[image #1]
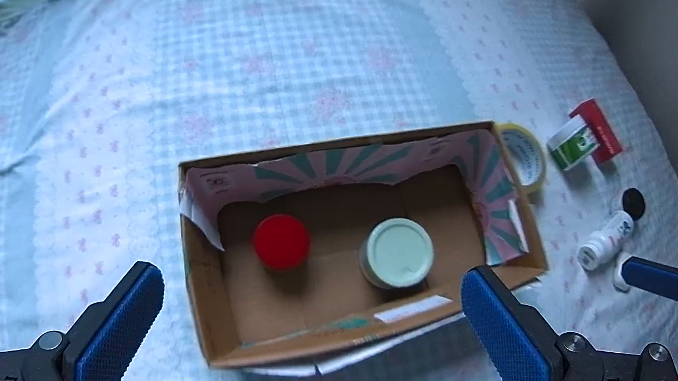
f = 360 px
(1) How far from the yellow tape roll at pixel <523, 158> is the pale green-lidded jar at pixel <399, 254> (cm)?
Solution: 24.4
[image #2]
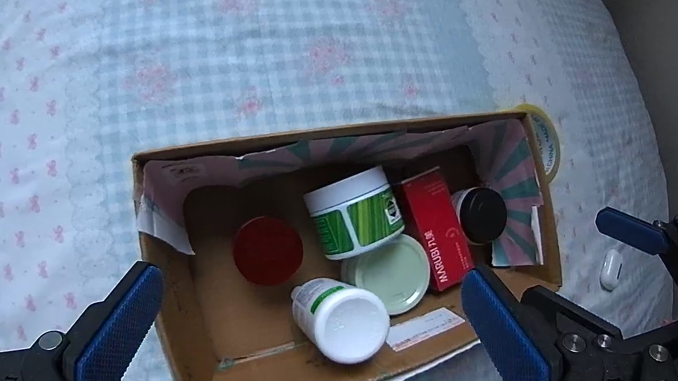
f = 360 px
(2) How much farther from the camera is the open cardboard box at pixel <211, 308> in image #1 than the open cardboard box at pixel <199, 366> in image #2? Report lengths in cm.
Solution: 6.2
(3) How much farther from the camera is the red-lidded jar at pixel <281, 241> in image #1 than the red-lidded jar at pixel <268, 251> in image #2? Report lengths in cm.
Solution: 7.1
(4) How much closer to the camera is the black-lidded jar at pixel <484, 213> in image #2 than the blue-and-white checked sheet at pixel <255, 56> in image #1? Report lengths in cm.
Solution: 16.5
